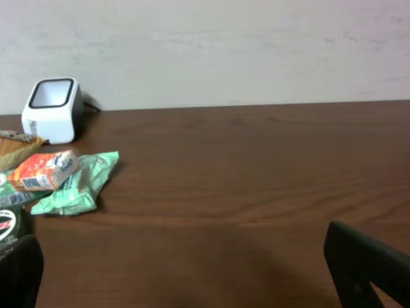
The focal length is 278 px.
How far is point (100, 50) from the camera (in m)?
0.552
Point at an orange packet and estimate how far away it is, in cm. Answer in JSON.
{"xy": [42, 170], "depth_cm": 32.7}
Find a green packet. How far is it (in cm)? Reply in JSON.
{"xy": [80, 185], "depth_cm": 33.9}
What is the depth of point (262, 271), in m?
0.268
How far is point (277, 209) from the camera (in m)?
0.338
